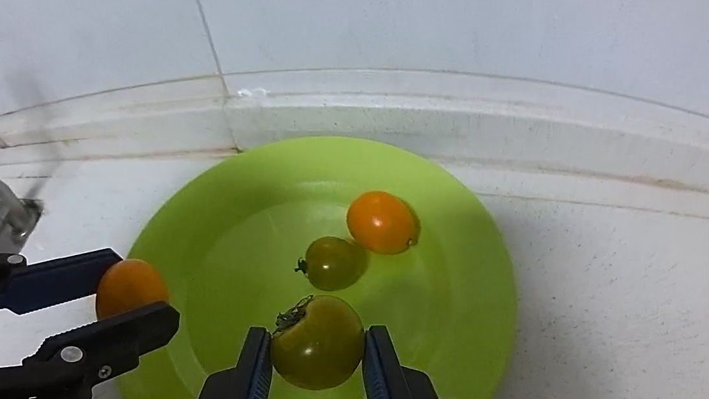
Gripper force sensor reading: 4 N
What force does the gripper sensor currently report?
4 N
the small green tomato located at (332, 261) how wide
3.0 cm
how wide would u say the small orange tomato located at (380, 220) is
3.6 cm
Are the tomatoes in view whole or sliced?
Whole
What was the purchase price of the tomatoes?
The price of the tomatoes cannot be determined from the photo.
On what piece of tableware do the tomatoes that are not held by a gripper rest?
Plate
